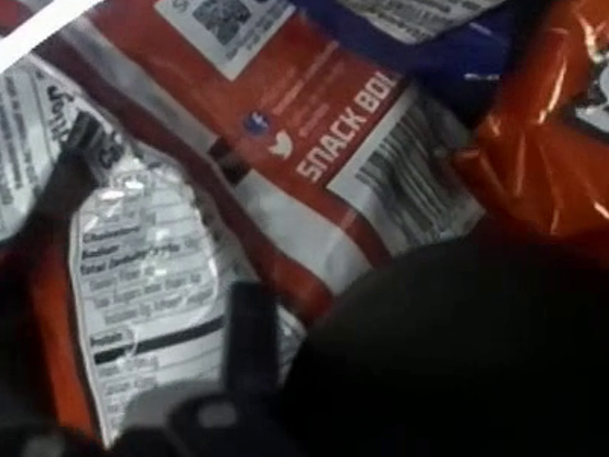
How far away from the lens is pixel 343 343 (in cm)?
15.1

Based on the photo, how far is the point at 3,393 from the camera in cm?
24.7

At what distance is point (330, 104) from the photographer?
24.8 centimetres

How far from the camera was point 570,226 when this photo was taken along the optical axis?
0.788 ft

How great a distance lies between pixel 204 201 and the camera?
0.732 ft

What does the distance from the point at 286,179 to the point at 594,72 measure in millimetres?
69

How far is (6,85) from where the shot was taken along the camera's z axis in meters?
0.23

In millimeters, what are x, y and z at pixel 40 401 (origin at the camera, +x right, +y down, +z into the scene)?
(-60, 39, 250)

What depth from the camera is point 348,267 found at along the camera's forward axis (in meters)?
0.24

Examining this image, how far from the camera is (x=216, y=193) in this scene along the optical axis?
0.23 meters

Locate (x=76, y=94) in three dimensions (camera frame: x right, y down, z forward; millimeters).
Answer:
(-47, -28, 227)

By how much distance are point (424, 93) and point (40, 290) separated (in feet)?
0.32

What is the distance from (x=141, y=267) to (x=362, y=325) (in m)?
0.09

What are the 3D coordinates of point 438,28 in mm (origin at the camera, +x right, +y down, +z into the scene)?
(28, -43, 237)

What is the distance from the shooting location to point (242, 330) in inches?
5.85

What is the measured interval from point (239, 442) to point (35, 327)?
0.476 ft
